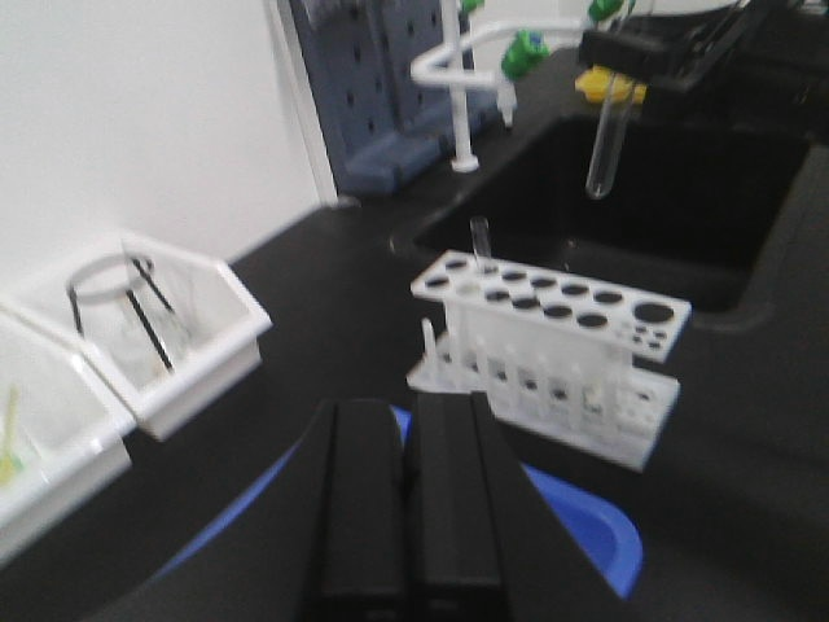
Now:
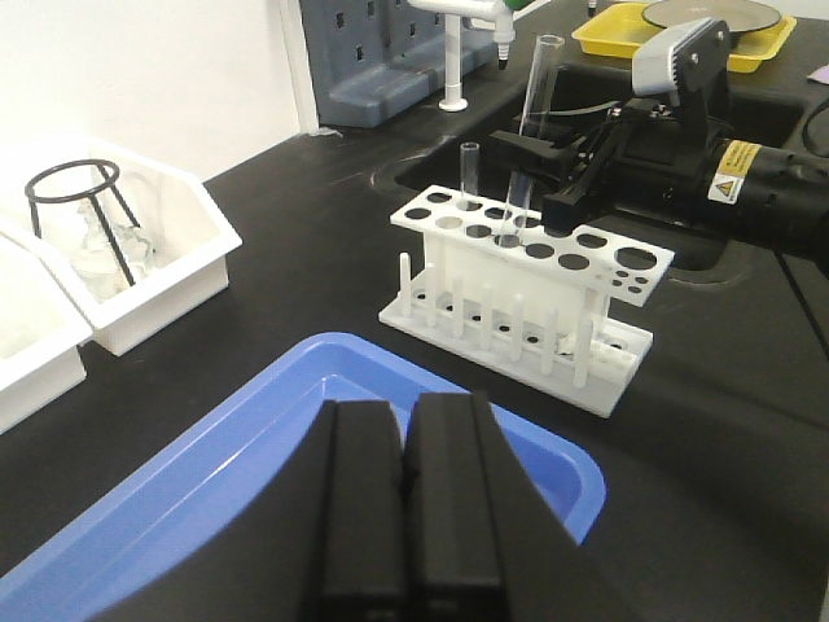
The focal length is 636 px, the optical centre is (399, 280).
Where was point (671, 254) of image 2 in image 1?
[688, 307]
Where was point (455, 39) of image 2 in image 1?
[461, 107]
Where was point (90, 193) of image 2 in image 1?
[126, 286]
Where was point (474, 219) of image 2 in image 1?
[492, 285]
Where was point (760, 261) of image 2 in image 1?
[782, 299]
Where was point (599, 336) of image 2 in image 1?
[625, 388]
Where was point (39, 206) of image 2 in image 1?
[79, 302]
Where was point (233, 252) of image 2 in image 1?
[263, 330]
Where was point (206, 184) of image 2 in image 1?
[234, 267]
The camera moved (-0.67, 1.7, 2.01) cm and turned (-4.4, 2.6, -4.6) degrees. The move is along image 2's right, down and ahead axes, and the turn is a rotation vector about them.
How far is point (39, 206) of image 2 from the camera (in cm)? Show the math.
In image 1: (79, 302)
Lens distortion: small
Without the rotation = (79, 302) rotated by (4.4, -2.6, 4.6) degrees = (43, 226)
Shift in y = 226 - 206 = 20 px
Pixels from centre = 226 - 280 = -54 px
Depth = (focal length × move down - pixels from centre × move ahead) / shift = (636 × 1.7 - (-54) × 2.01) / 20 = (1081.2 - (-108.54)) / 20 = 1189.74 / 20 = 59.5 cm
